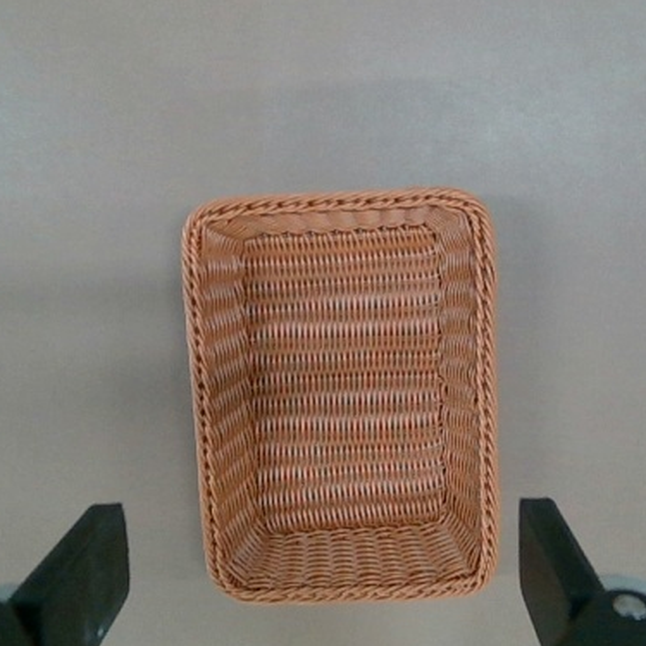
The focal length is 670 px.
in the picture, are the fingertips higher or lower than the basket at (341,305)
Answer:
lower
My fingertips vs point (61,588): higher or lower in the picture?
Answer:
higher
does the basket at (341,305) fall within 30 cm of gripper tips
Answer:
no
